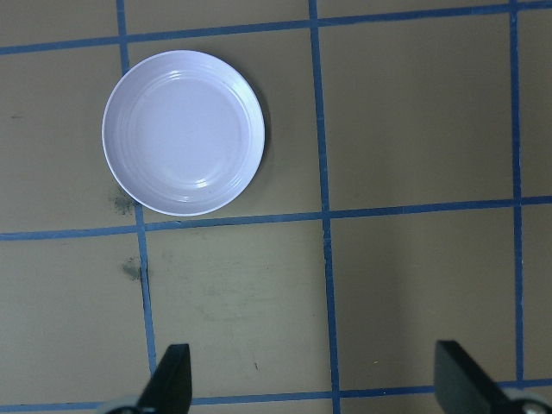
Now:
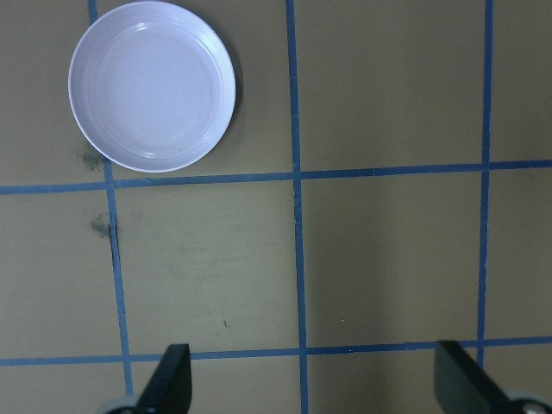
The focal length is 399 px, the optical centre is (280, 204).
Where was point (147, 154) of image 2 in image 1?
[177, 197]
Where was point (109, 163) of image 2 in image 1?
[140, 207]
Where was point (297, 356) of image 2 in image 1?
[330, 399]
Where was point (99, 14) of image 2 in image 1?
[132, 63]
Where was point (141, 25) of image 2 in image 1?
[172, 73]
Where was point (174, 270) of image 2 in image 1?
[204, 312]
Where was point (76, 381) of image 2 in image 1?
out of view
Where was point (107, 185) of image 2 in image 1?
[138, 229]
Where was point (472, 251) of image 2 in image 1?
[507, 288]
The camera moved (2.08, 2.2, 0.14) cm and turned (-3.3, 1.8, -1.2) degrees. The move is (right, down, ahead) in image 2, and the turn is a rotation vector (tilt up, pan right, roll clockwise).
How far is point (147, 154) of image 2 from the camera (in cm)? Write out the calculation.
In image 1: (177, 197)
Lens distortion: small
Corrected for the turn = (177, 197) rotated by (3.3, -1.8, 1.2) degrees = (164, 171)
Shift in x = 164 - 147 = 17 px
Pixels from centre = 164 - 280 = -116 px
Depth = (focal length × move right - pixels from centre × move ahead) / shift = (399 × 2.08 - (-116) × 0.14) / 17 = (829.92 - (-16.24)) / 17 = 846.16 / 17 = 49.8 cm
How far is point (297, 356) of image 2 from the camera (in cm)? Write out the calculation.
In image 1: (330, 399)
Lens distortion: small
Corrected for the turn = (330, 399) rotated by (3.3, -1.8, 1.2) degrees = (312, 372)
Shift in y = 372 - 356 = 16 px
Pixels from centre = 372 - 204 = 168 px
Depth = (focal length × move down - pixels from centre × move ahead) / shift = (399 × 2.2 - 168 × 0.14) / 16 = (877.8 - 23.52) / 16 = 854.28 / 16 = 53.4 cm
